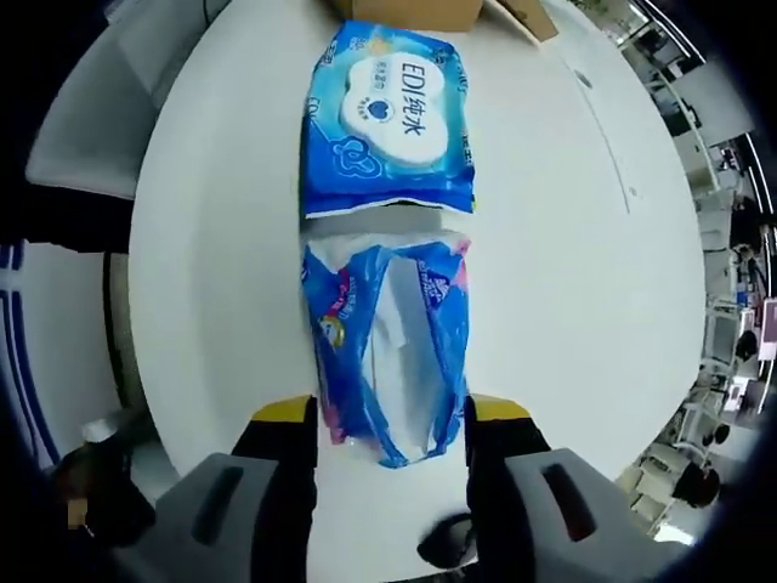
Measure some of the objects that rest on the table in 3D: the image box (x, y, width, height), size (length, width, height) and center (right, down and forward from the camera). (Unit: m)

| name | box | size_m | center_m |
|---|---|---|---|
| blue wet wipes pack | [302, 231, 167, 237] | [0.123, 0.085, 0.058] | [-0.003, 0.032, 0.142] |

